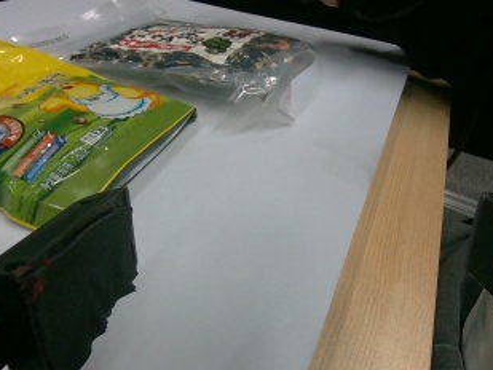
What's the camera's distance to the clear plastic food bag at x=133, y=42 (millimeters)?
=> 324
